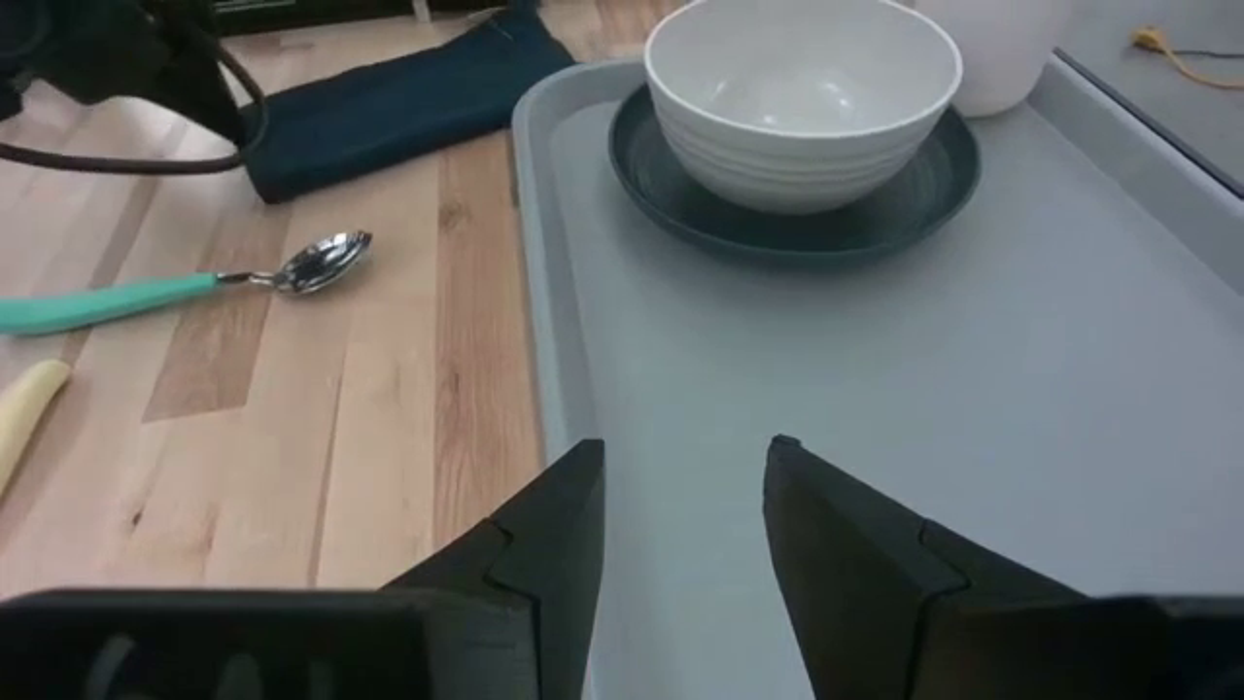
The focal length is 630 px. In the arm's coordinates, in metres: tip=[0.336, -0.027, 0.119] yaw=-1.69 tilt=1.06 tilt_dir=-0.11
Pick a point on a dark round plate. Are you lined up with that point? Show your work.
Dark round plate: pixel (914, 195)
Spot straight below the gripper: (664, 662)
Error right in the image ≈ 0.144 m
Error up in the image ≈ 0.228 m
Image right, in the arm's axes = (cos(yaw), sin(yaw)) = (cos(-1.69), sin(-1.69)) = (-0.119, -0.993)
Image up, in the arm's axes = (-sin(yaw), cos(yaw)) = (0.993, -0.119)
Move = error right × image right + error up × image up = 0.144 × (-0.119, -0.993) + 0.228 × (0.993, -0.119) = (0.209, -0.170) m
New position = tip + move = (0.336, -0.027) + (0.209, -0.170) = (0.545, -0.197) m
Distance to move = √(0.209² + (-0.170)²) = 0.269 m
Lined up (within 0.02 m)? 0.269 ≥ 0.02, so no
